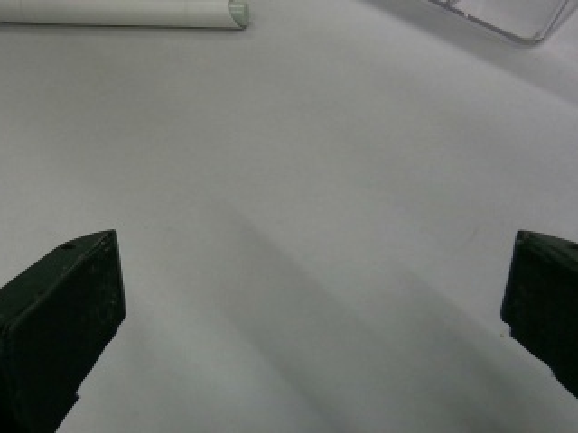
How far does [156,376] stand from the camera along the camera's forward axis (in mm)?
120

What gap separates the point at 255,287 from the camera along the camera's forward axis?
0.130 metres

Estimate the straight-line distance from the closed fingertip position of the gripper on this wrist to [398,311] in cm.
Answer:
3.9

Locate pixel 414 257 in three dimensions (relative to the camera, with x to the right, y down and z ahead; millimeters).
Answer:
(41, 13, 131)

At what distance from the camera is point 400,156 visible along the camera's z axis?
0.149 metres

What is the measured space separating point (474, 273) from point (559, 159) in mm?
57

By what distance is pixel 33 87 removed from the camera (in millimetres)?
181

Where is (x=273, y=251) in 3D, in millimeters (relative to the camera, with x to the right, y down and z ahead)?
(-5, 12, 136)

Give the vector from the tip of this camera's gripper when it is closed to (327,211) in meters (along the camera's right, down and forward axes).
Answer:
(0.009, -0.008, 0.028)

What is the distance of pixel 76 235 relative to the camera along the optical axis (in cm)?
14.4

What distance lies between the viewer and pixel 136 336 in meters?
0.126

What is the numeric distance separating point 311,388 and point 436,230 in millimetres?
66

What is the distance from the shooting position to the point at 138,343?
12.5 cm

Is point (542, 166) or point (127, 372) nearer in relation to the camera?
point (127, 372)

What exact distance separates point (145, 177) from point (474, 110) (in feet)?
0.433

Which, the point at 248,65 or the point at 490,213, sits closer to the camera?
the point at 490,213

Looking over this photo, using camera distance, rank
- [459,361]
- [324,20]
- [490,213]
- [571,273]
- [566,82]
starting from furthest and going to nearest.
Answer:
[324,20] → [566,82] → [490,213] → [459,361] → [571,273]

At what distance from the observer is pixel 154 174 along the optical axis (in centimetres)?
15.4

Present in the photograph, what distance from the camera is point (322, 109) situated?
0.162 m

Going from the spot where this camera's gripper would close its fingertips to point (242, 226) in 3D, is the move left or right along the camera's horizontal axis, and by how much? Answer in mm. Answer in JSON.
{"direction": "left", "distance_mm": 22}

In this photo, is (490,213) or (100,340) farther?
(490,213)

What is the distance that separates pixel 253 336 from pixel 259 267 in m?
0.023

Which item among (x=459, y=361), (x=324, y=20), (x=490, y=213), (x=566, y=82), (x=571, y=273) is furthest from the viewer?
(x=324, y=20)

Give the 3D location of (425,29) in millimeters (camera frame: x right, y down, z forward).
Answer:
(61, -84, 178)

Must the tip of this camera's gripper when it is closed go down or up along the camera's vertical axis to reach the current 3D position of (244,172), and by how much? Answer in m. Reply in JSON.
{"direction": "up", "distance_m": 0.023}

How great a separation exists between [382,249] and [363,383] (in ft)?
0.140

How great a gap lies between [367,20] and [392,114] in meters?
0.057
